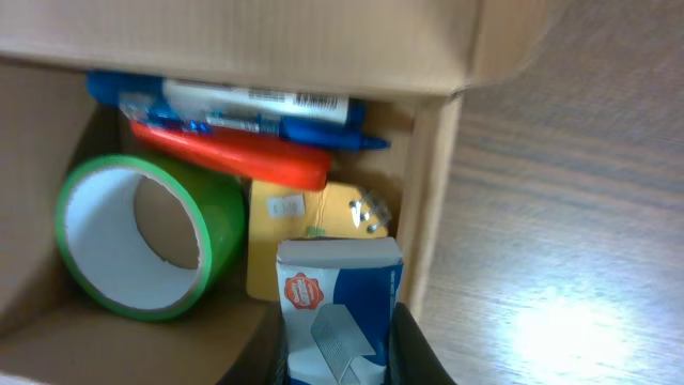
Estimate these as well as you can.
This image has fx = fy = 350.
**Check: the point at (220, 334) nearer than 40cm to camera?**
yes

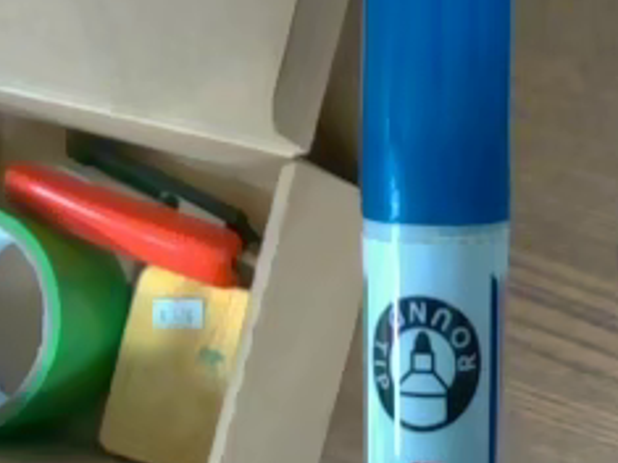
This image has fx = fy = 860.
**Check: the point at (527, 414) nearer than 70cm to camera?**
yes

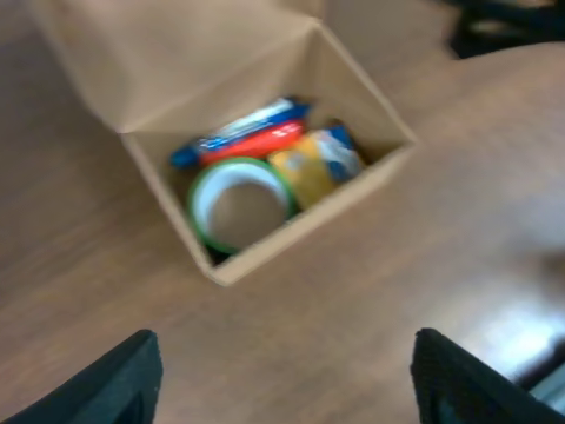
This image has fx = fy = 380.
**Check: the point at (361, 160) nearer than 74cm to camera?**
yes

